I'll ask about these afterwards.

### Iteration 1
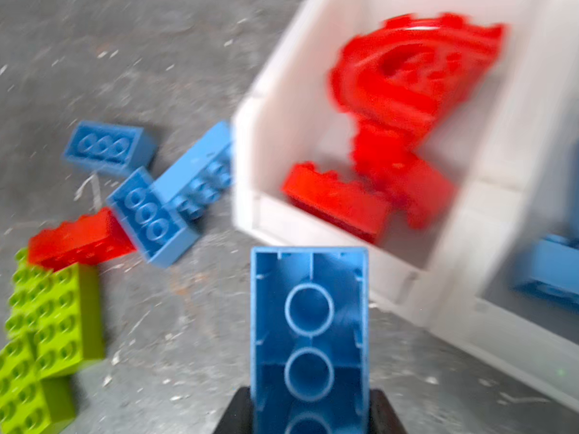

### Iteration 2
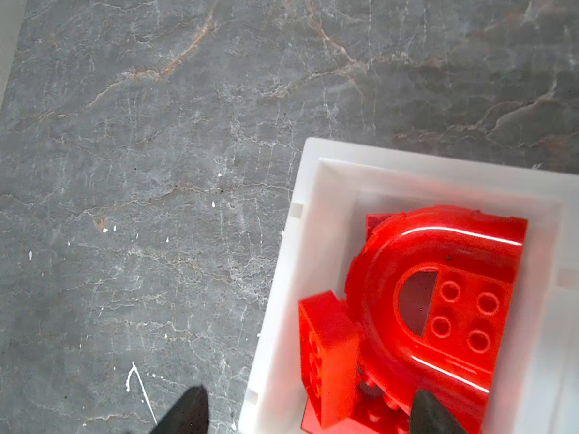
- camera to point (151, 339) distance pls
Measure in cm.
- 30.1 centimeters
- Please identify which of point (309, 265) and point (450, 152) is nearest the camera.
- point (309, 265)
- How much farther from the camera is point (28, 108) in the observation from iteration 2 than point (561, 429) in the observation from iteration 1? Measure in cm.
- 28.7 centimeters
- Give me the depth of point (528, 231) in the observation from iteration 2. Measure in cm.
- 13.4 centimeters
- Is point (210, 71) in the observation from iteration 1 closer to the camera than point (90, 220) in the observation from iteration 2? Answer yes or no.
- yes
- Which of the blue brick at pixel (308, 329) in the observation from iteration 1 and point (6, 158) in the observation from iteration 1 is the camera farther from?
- point (6, 158) in the observation from iteration 1
